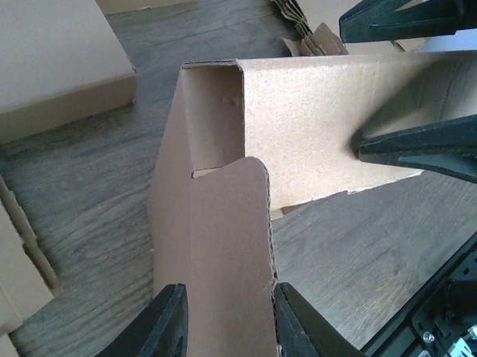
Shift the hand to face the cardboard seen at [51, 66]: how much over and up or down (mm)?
Left by 198 millimetres and up by 51 millimetres.
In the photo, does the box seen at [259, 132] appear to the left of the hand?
Nope.
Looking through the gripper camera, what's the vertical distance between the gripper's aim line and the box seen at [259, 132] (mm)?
Up by 41 millimetres.
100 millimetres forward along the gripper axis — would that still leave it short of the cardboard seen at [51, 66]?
Yep.
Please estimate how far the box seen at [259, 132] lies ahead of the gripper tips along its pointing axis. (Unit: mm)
45 millimetres.
